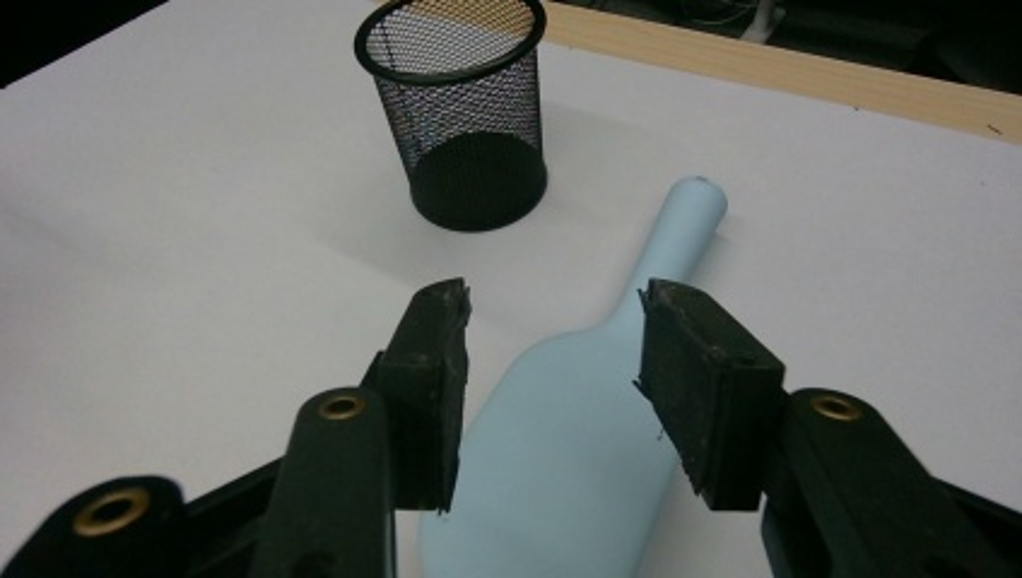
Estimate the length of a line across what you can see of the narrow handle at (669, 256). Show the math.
True span ≈ 2.3 cm
Endpoints: (648, 246), (693, 268)
Apparent span = √((693 − 648)² + (268 − 246)²) = 50 px
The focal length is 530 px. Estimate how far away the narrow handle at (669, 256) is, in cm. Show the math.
Distance from the camera = focal length × true span / apparent span = 530 × 2.3 / 50 = 24.4 cm
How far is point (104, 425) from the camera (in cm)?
24.3
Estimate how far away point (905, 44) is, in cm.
144.9
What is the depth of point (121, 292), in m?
0.291
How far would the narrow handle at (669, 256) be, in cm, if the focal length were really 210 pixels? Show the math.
Distance from the camera = focal length × true span / apparent span = 210 × 2.3 / 50 = 9.7 cm
